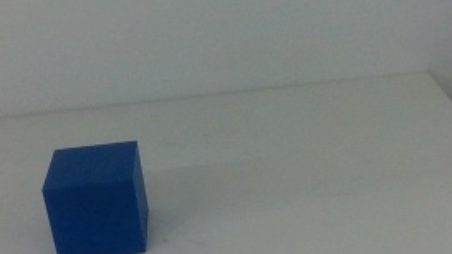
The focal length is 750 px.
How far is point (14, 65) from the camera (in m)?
0.646
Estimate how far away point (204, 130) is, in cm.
60.6
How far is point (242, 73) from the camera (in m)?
0.668
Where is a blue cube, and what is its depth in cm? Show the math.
Position in the image: (95, 185)
Endpoints: (47, 208), (144, 195)
Apparent span = √((144 − 47)² + (208 − 195)²) = 98 px
True span ≈ 5.5 cm
Distance from the camera = focal length × true span / apparent span = 750 × 5.5 / 98 = 42.1 cm
